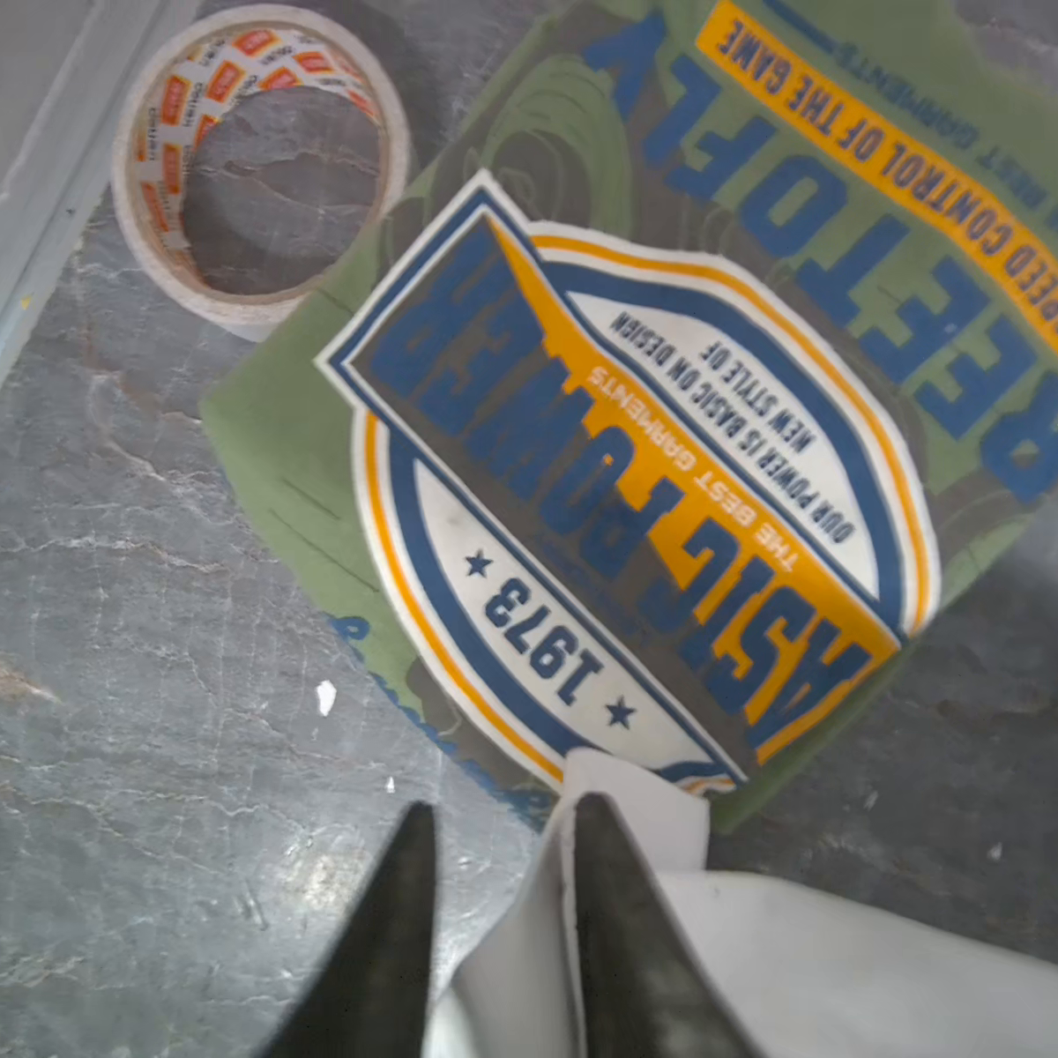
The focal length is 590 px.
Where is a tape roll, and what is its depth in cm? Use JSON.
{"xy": [257, 49], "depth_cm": 18.6}
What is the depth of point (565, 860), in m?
0.100
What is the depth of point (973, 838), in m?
0.183
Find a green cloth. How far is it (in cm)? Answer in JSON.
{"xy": [809, 137], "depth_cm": 15.0}
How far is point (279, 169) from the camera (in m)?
0.200
